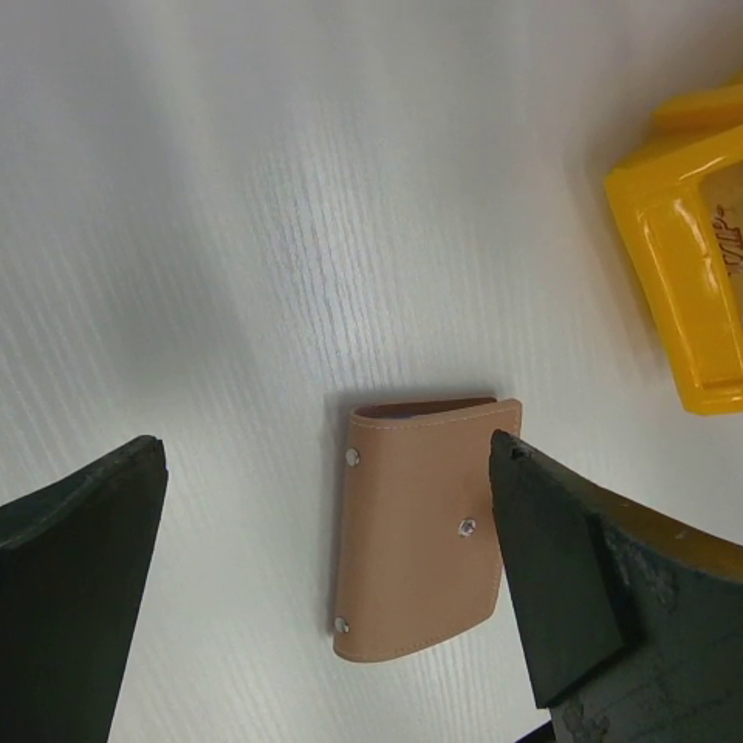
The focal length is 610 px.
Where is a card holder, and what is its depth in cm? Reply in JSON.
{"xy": [421, 561], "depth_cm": 24.2}
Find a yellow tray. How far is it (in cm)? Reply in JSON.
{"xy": [695, 197], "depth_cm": 21.7}
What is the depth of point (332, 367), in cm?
22.5
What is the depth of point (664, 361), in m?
0.29
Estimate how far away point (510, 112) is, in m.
0.23
